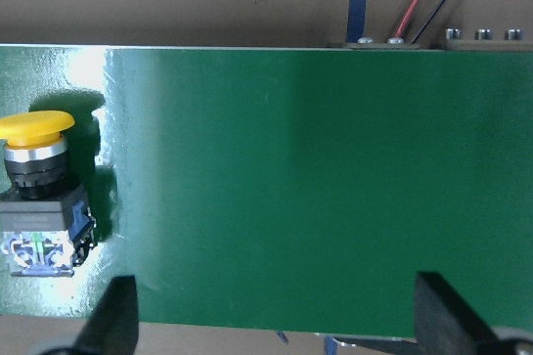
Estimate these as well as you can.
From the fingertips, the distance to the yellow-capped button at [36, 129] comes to 13 cm.
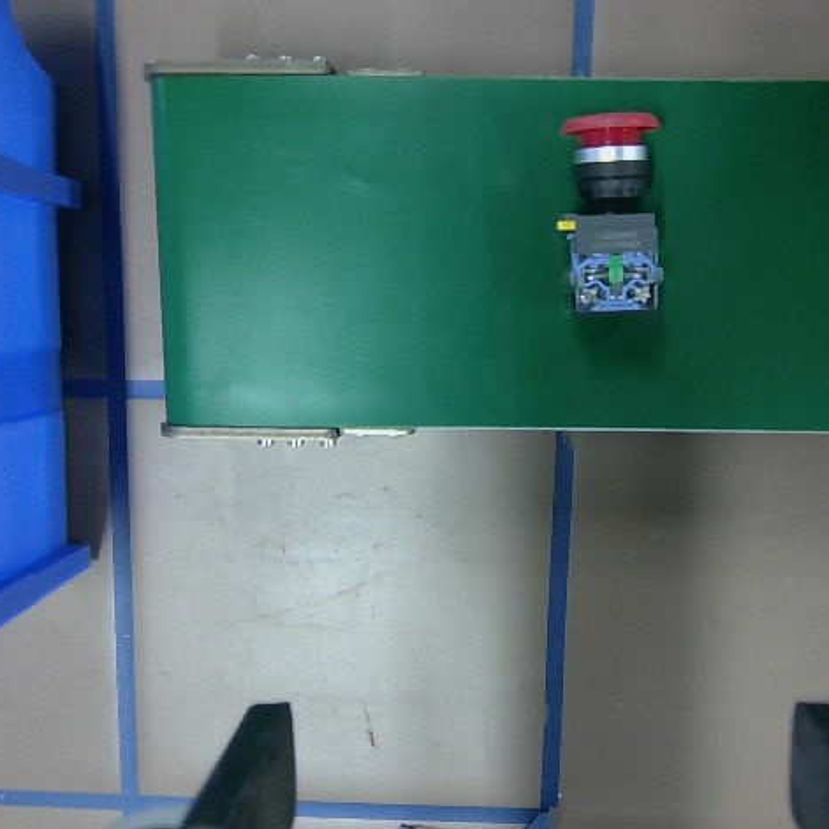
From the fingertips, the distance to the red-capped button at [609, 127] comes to 26 cm.
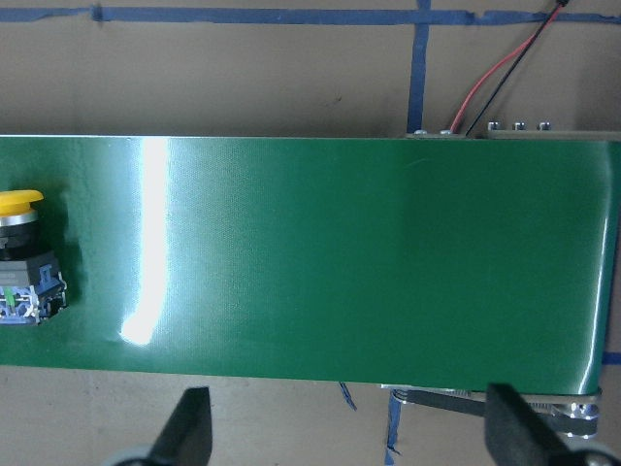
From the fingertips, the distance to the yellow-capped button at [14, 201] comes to 23 cm.
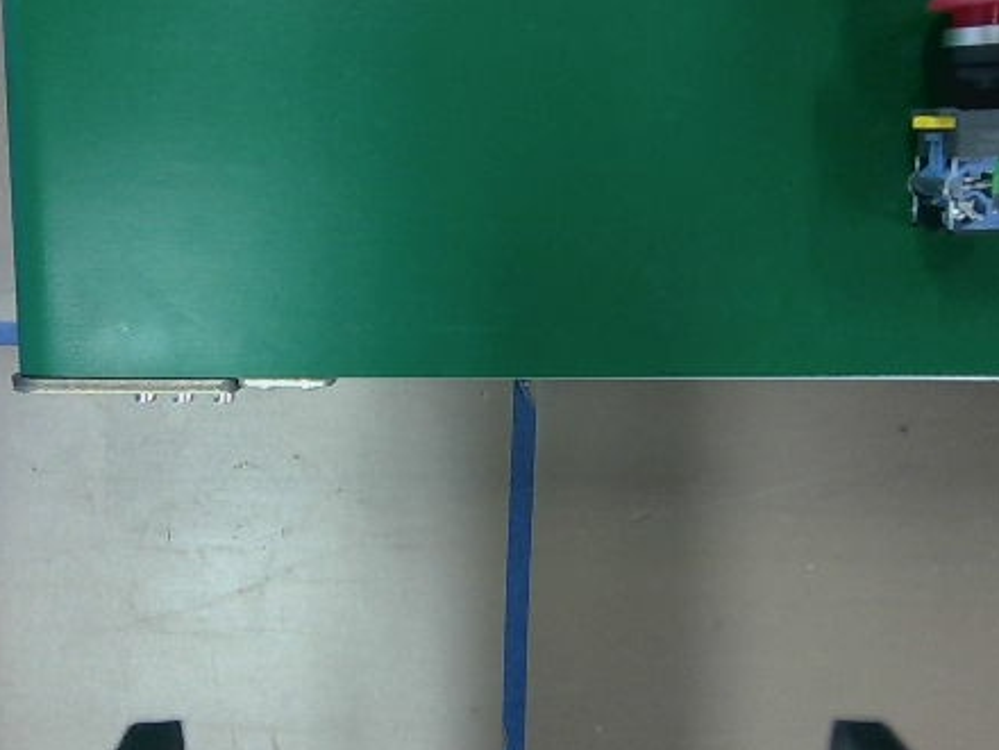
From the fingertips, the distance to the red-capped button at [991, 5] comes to 31 cm.
